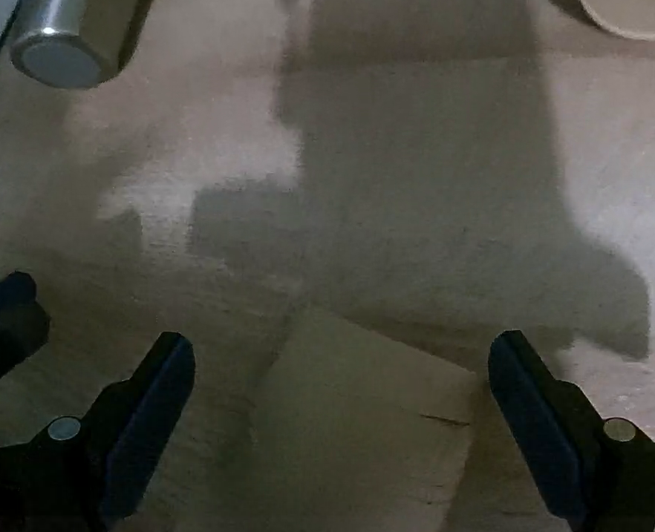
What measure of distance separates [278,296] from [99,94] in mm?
192

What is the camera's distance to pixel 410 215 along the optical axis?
0.504 feet

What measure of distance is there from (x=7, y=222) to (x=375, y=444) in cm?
29.8

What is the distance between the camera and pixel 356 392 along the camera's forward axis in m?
0.14

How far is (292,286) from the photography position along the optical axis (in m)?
0.17

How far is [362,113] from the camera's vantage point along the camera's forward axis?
169mm

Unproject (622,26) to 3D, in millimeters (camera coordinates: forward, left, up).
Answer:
(121, -106, 82)

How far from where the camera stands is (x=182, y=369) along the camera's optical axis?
0.11 metres

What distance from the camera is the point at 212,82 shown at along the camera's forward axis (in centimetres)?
20.7

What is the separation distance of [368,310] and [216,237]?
0.240 ft

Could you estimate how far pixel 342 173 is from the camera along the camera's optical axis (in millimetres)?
168

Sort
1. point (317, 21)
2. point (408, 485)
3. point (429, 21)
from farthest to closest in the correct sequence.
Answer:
point (317, 21) → point (429, 21) → point (408, 485)

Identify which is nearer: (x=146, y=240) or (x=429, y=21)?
(x=429, y=21)

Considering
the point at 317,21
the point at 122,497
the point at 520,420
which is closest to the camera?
the point at 122,497

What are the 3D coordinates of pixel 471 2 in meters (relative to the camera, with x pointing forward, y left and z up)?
(0.157, -0.059, 0.106)

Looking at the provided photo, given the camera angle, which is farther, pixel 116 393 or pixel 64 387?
pixel 64 387

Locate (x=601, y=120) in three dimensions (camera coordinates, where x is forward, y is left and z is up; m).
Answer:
(0.130, -0.093, 0.047)

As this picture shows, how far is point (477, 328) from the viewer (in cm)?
13.7

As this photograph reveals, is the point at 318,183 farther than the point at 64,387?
No

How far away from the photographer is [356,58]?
0.17m

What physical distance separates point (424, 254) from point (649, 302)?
7.6 cm

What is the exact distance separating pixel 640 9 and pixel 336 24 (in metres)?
0.13

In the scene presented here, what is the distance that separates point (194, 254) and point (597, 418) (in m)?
0.16
